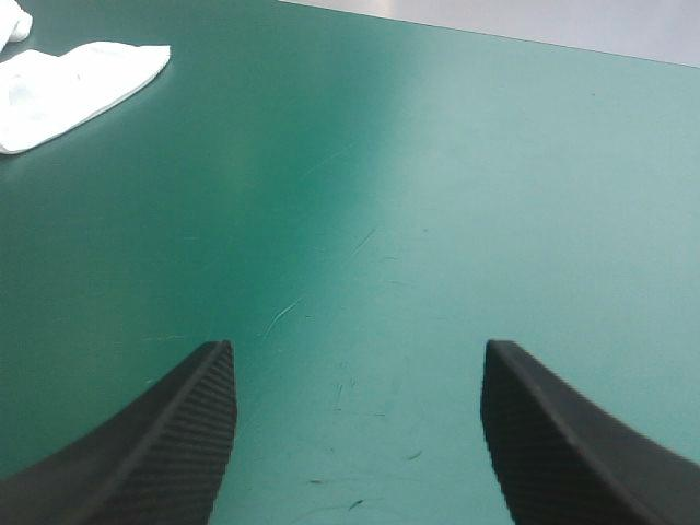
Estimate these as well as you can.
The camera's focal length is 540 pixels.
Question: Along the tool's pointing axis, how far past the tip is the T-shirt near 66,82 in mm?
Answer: approx. 371 mm

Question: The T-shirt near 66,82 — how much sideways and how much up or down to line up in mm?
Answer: left by 240 mm / up by 33 mm

